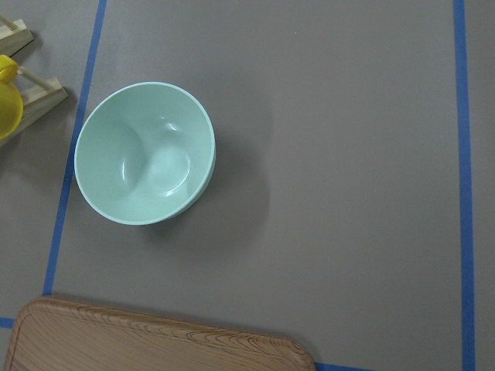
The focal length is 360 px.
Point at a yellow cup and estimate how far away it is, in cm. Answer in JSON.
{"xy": [11, 100], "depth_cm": 35.8}
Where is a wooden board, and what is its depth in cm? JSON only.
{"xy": [59, 334], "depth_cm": 34.7}
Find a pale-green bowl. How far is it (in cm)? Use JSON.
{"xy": [145, 154], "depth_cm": 37.6}
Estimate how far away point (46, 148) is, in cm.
41.0
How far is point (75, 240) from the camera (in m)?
0.378
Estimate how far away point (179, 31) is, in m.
0.414
